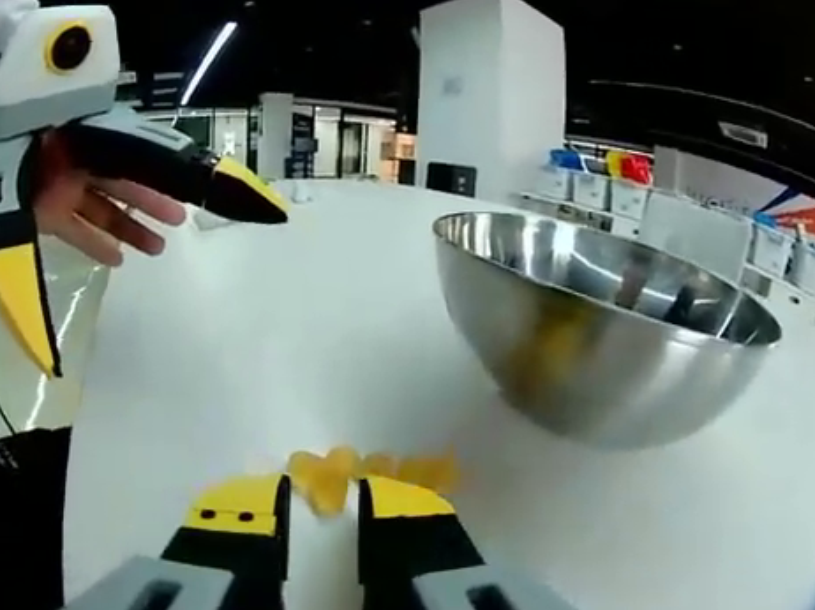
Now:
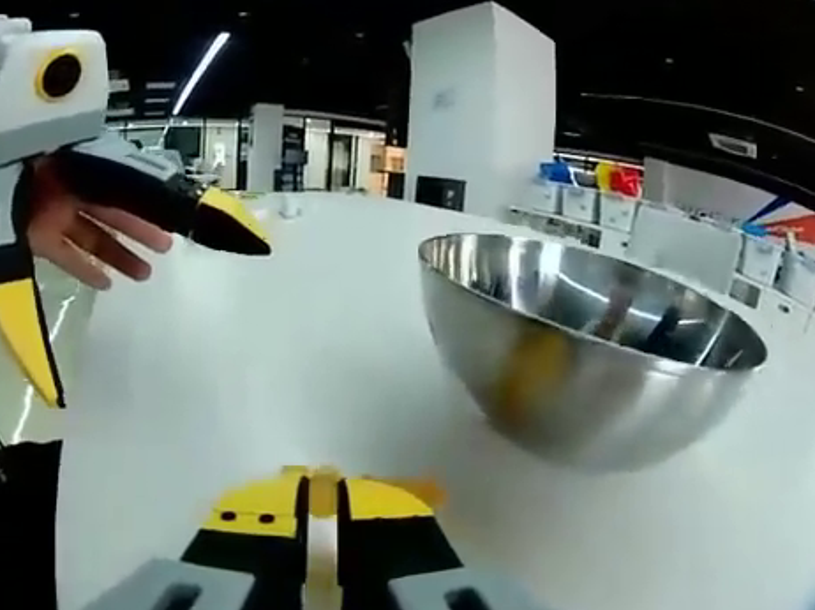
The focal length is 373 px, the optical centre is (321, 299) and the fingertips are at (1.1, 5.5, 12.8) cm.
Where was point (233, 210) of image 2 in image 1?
[248, 178]
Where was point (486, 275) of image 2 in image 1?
[500, 252]
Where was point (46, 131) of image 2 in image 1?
[55, 104]
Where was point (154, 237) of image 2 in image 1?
[167, 210]
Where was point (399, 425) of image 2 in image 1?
[417, 407]
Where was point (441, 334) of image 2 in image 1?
[457, 307]
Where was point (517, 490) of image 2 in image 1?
[535, 471]
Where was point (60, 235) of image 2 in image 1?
[70, 211]
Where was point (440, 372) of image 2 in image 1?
[457, 352]
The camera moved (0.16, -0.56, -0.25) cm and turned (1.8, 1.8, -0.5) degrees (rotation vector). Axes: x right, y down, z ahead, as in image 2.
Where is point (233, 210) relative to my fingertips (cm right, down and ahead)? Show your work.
Same point in image 1: (248, 178)
Lens distortion: too large to triangulate
Depth ≈ 19.8 cm
Right of the camera ≈ -4.8 cm
Down from the camera ≈ -4.9 cm
Offset = (right, down, depth) - fingertips = (-4.8, -4.9, 19.8) - (1.1, 5.5, 12.8) = (-5.9, -10.4, 7.0) cm
If I closed now, would that point be between the fingertips? no
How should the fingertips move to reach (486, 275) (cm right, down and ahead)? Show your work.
Same point in image 1: (500, 252)
Lens distortion: too large to triangulate
Depth ≈ 21.9 cm
Right of the camera ≈ 10.4 cm
Down from the camera ≈ -1.5 cm
Offset = (right, down, depth) - fingertips = (10.4, -1.5, 21.9) - (1.1, 5.5, 12.8) = (9.3, -7.0, 9.1) cm
If I closed now, would that point be between the fingertips? no
